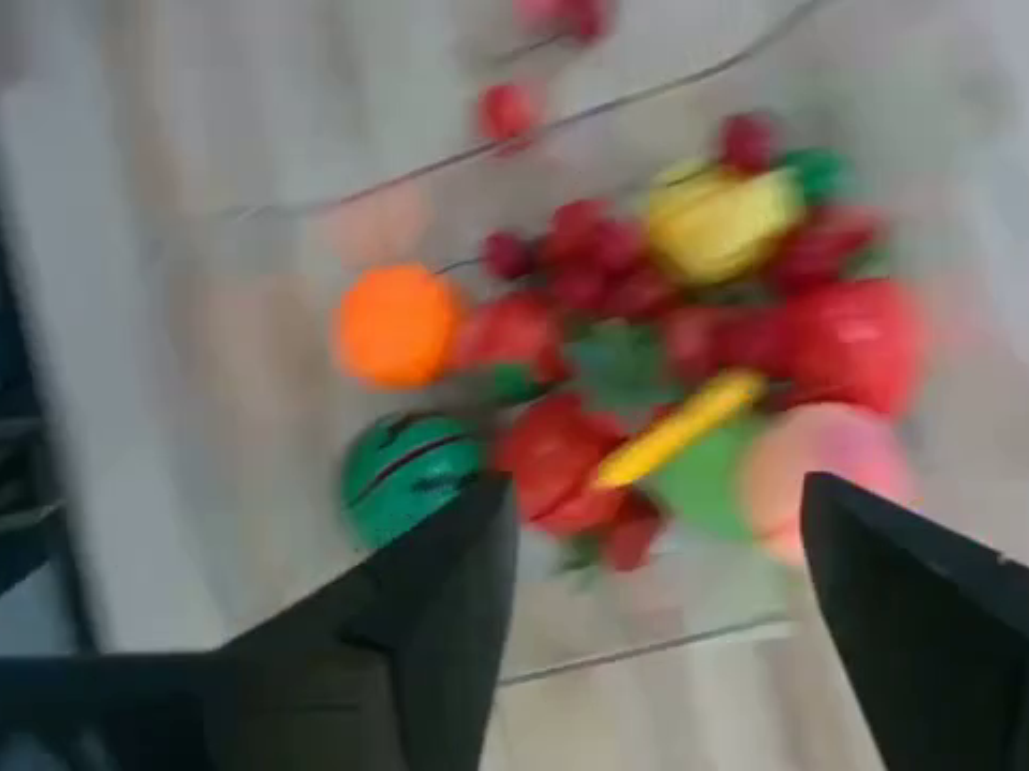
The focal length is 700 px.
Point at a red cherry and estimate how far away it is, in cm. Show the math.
Pixel: (509, 106)
Edge pixels: (479, 111), (539, 111)
Size in pixels = 539 - 479 = 60 px
Real size ~ 2.5 cm
Depth = focal length * real size / size in pixels = 700 * 2.5 / 60 = 29.2 cm
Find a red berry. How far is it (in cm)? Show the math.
Pixel: (747, 131)
Edge pixels: (747, 114), (747, 172)
Size in pixels = 172 - 114 = 58 px
Real size ~ 1.9 cm
Depth = focal length * real size / size in pixels = 700 * 1.9 / 58 = 22.9 cm
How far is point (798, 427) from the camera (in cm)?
22.1
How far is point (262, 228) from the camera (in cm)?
32.1
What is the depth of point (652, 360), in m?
0.244
